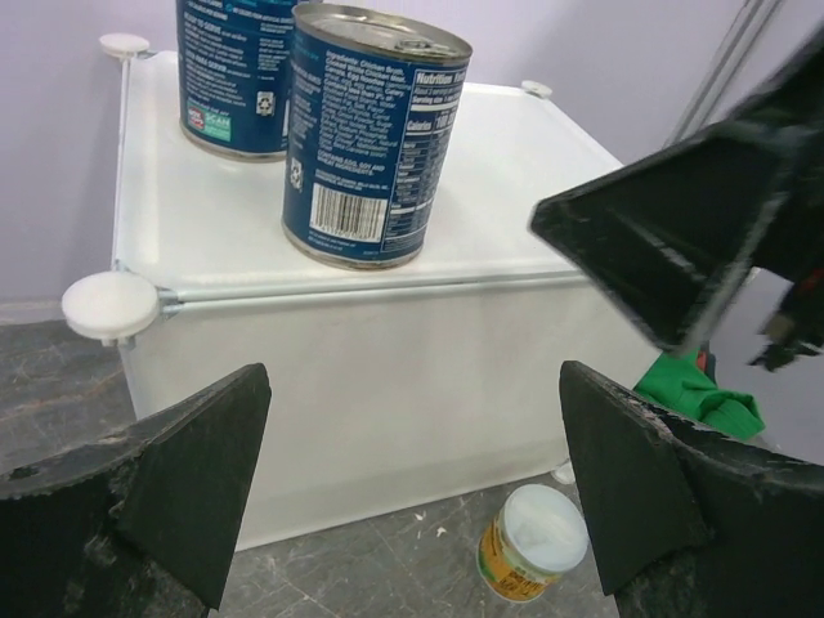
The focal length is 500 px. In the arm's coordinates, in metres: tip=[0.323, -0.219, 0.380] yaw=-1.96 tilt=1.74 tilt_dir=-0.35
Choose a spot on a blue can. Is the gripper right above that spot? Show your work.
Blue can: at (233, 41)
Spot straight below the gripper: (376, 481)
Gap right in the picture ≈ -0.108 m
Gap up in the picture ≈ 0.212 m
Picture right, in the arm's axes = (cos(yaw), sin(yaw)) = (cos(-1.96), sin(-1.96)) = (-0.379, -0.925)
Picture up, in the arm's axes = (-sin(yaw), cos(yaw)) = (0.925, -0.379)
Move = gap right × picture right + gap up × picture up = -0.108 × (-0.379, -0.925) + 0.212 × (0.925, -0.379) = (0.237, 0.020) m
New position = tip + move = (0.323, -0.219) + (0.237, 0.020) = (0.560, -0.199) m
Length of the move = √(0.237² + 0.020²) = 0.238 m
Lined up (within 0.02 m)? 0.238 ≥ 0.02, so no
